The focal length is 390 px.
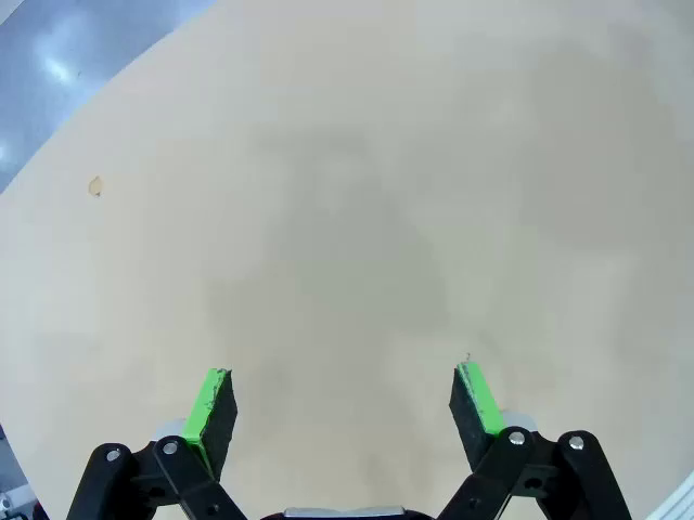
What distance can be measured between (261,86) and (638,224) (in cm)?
31.2

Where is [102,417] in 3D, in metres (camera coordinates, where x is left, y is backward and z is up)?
(0.200, -0.264, -0.124)

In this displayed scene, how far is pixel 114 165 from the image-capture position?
28.9 cm

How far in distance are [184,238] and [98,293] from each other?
0.093 m

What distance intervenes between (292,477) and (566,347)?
0.210 meters

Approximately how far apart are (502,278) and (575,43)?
0.738 feet

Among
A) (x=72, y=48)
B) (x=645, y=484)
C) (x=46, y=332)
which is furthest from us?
(x=72, y=48)

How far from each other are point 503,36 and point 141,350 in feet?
1.256

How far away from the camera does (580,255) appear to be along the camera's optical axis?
0.244m

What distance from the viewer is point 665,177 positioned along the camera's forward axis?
0.242m

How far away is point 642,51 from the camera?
0.256 meters

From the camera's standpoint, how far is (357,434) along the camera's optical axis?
0.803ft

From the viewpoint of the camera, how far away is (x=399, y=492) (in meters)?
0.237

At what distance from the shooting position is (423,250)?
25.5 cm

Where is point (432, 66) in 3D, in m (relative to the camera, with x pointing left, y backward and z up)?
(-0.066, -0.271, 0.154)

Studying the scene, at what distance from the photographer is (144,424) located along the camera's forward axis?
0.852 ft

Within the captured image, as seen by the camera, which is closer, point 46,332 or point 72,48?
point 46,332

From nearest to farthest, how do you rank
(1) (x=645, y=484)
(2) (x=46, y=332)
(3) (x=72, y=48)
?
(1) (x=645, y=484)
(2) (x=46, y=332)
(3) (x=72, y=48)

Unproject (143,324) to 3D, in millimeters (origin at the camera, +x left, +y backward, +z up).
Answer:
(153, -269, -44)

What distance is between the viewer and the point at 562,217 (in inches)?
9.77

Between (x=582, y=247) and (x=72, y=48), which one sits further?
(x=72, y=48)

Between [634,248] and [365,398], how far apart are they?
0.226 meters
